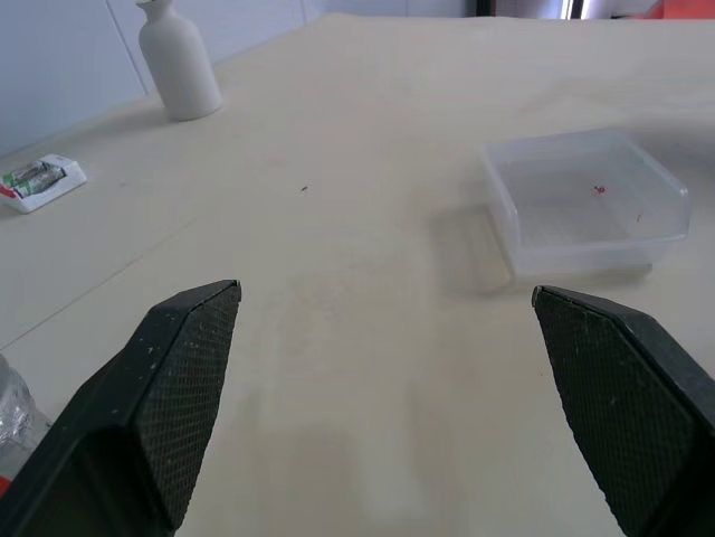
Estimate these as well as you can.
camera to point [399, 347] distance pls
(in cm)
25.0
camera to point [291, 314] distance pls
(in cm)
28.4
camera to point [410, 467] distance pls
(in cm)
19.4
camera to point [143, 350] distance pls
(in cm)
6.7
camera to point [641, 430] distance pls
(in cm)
6.5
